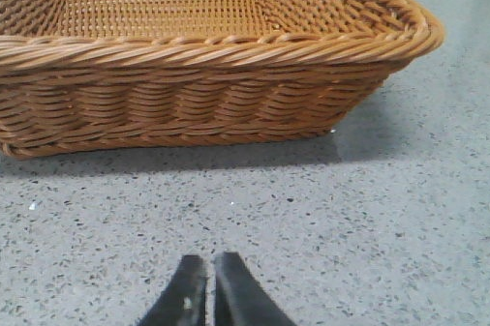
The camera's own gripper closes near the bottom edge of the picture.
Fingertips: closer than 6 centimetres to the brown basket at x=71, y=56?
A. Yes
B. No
B
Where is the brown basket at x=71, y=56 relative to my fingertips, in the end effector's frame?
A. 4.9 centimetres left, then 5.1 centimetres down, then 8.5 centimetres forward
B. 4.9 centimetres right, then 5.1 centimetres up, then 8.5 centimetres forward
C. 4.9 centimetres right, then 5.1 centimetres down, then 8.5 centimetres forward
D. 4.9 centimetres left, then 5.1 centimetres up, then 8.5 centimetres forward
D
